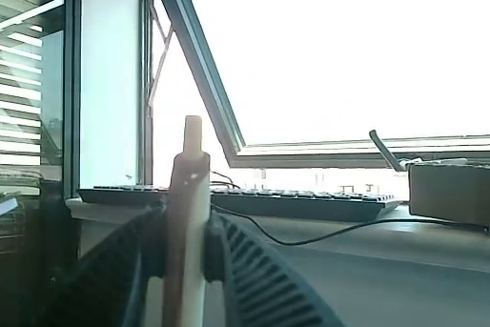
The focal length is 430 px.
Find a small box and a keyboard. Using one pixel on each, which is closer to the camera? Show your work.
Small box: pixel (465, 193), depth ~ 36.0 cm
Keyboard: pixel (345, 207), depth ~ 41.5 cm
Comparison: 36.0 < 41.5
Closer: small box
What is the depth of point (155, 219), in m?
0.123
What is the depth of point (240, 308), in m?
0.088
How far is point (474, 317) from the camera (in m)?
0.377
